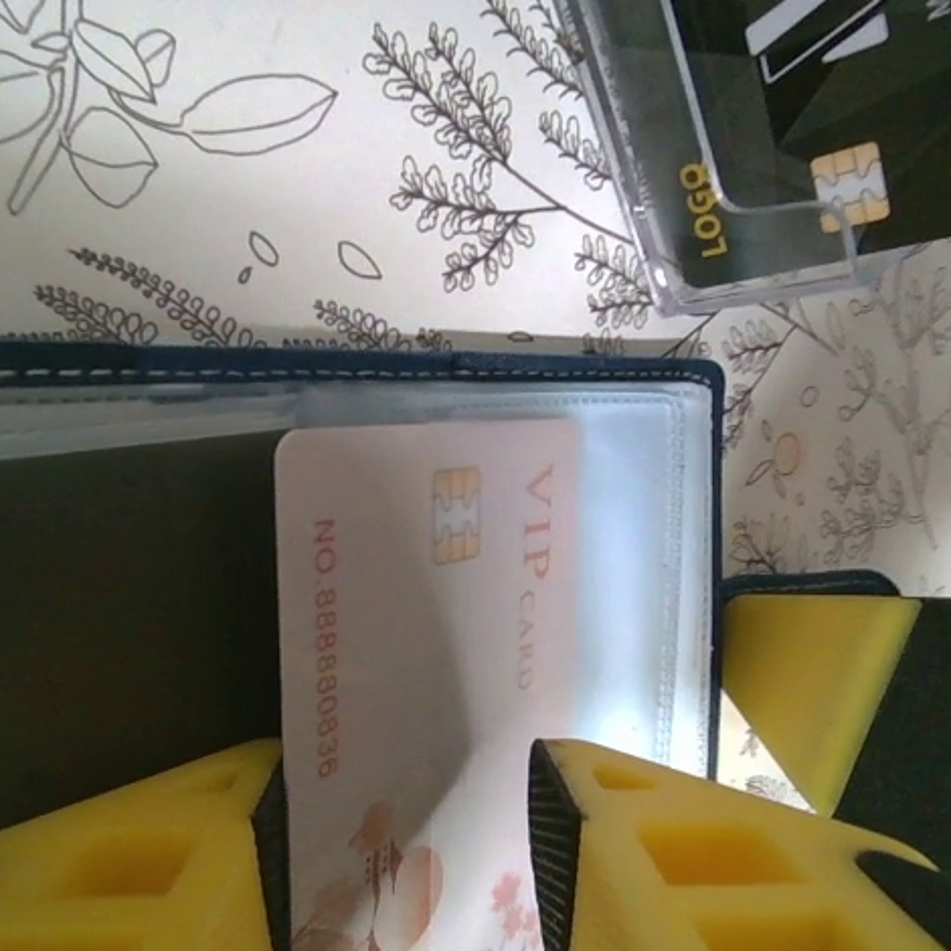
Splitting the image with a vertical line between the tan credit card located at 425,537 and the black VIP card located at 893,112, is the black VIP card located at 893,112 in the right or left part? right
An arm moving in from the image's left side grabs the first object it reaches horizontally. Which is it, the tan credit card located at 425,537 or the black VIP card located at 893,112? the tan credit card
